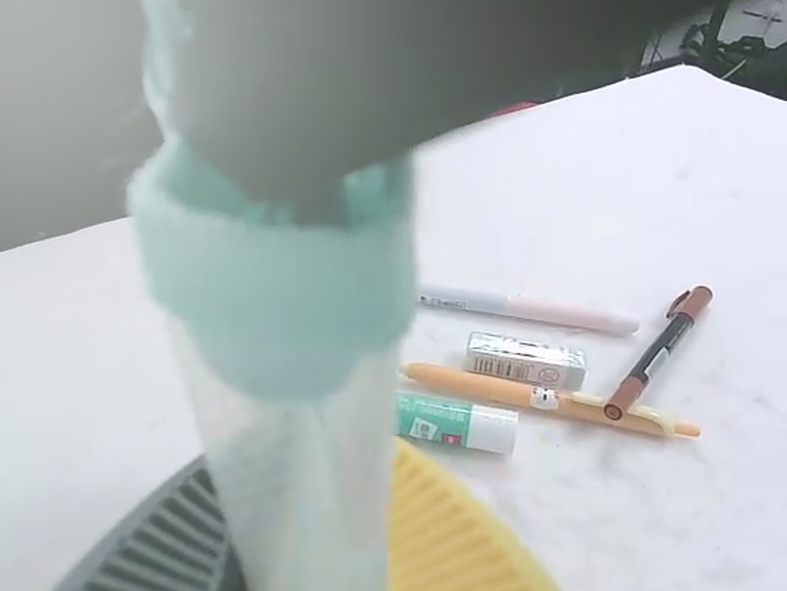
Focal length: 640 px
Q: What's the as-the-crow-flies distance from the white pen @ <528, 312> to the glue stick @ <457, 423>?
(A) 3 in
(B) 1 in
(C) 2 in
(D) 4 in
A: D
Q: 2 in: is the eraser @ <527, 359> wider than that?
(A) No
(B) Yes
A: A
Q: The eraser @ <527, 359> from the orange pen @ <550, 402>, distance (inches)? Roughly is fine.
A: 1 in
